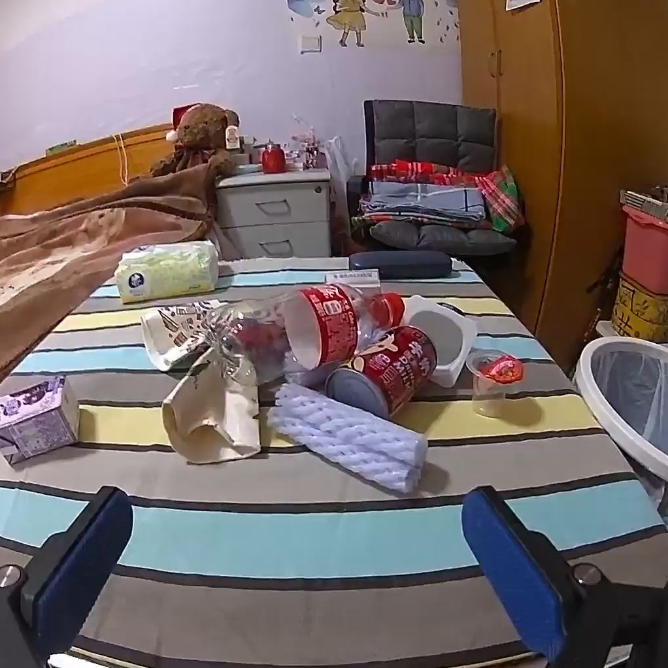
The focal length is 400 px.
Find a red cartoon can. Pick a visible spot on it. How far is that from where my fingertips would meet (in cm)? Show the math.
Where the fingertips would meet: at (299, 477), depth ≈ 13.1 cm
Red cartoon can: at (385, 374), depth ≈ 25.7 cm
Ahead = object depth − fingertip depth = 25.7 − 13.1 = 12.6 cm
Right of the fingertips ≈ 5.6 cm
Down from the fingertips ≈ -3.4 cm
Straight-line distance = √(ahead² + right² + down²) = √(12.6² + 5.6² + (-3.4)²) = 14.2 cm
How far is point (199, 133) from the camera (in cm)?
118.9
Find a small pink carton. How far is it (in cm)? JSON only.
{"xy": [33, 421], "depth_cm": 24.9}
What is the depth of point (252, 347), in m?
0.32
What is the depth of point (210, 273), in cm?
50.4
